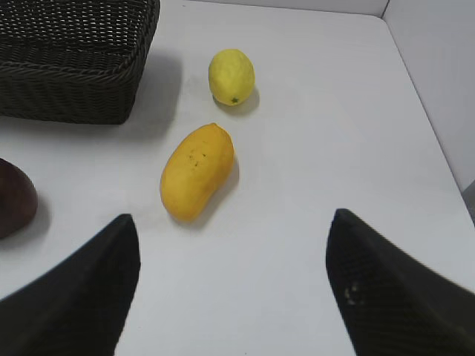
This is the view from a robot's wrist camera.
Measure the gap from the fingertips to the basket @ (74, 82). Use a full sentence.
The basket @ (74, 82) is located 333 millimetres from the end effector's fingertips.
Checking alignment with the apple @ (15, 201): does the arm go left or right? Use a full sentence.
Aligning the TCP with the apple @ (15, 201) requires a shift to the left.
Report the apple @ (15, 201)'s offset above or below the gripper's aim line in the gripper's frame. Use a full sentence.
The gripper's vertical error to the apple @ (15, 201), expressed in its own frame, is 98 millimetres down.
